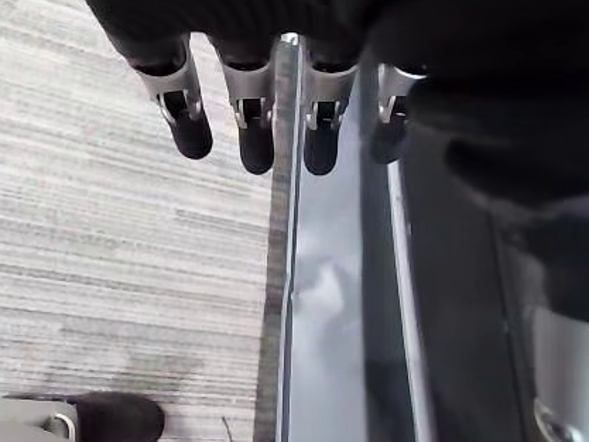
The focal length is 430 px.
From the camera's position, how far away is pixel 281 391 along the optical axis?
1.469ft

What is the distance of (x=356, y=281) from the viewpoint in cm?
52.9

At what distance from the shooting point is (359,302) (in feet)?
1.701

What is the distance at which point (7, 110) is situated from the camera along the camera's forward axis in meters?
0.621

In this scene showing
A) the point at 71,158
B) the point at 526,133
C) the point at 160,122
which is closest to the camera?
the point at 526,133

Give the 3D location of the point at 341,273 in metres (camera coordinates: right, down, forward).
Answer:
(0.060, 0.066, 0.529)

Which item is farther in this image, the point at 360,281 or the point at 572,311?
the point at 360,281

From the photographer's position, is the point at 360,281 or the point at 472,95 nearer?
the point at 472,95

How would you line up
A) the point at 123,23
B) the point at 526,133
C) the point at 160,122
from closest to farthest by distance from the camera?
1. the point at 526,133
2. the point at 123,23
3. the point at 160,122

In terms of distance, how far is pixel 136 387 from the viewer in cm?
51.2

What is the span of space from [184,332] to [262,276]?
0.137 meters

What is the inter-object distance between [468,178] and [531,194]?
1.2cm

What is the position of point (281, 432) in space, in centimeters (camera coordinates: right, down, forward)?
(-1.2, 22.1, 42.6)

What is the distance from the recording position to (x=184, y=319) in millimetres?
567

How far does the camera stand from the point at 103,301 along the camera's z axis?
0.546 meters

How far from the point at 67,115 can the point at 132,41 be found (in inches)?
24.29

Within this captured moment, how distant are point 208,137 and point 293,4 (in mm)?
100

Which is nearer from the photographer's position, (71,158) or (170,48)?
(170,48)

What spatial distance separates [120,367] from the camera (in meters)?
0.517

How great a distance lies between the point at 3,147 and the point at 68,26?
9.34 inches

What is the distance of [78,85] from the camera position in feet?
2.208

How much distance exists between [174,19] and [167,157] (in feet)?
1.963

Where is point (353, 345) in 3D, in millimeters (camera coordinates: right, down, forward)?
(72, 148, 491)
